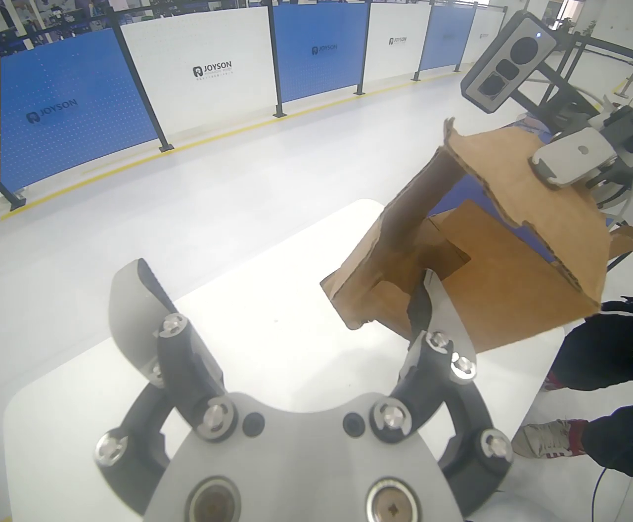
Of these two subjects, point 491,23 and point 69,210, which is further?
point 491,23

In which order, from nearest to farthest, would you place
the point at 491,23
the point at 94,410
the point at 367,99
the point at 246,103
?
the point at 94,410 < the point at 246,103 < the point at 367,99 < the point at 491,23

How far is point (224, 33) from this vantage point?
2.23 m

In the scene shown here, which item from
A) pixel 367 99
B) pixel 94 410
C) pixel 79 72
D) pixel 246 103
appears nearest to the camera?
pixel 94 410

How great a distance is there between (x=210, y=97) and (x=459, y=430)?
3302 mm

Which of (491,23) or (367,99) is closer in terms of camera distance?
(367,99)

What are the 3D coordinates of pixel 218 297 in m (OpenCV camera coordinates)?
(-0.201, 0.082, 0.531)

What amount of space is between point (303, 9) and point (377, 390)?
3610 millimetres

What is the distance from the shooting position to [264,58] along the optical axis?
256.3 centimetres

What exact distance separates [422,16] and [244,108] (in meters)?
2.96

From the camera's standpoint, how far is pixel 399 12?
293.6cm

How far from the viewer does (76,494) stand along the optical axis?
0.31m

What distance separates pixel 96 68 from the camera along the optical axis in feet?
6.07

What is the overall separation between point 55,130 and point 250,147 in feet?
5.86

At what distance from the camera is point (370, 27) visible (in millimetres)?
2902

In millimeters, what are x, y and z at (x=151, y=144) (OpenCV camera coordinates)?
(-1695, -1270, 2483)

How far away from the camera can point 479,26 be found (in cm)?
365.0

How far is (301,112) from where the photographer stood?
311.9cm

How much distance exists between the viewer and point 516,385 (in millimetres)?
394

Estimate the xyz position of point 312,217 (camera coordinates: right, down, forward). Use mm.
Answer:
(38, -319, 1748)

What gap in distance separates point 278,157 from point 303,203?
2.647ft

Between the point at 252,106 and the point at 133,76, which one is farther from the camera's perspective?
the point at 252,106

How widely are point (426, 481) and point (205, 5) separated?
3.35 metres
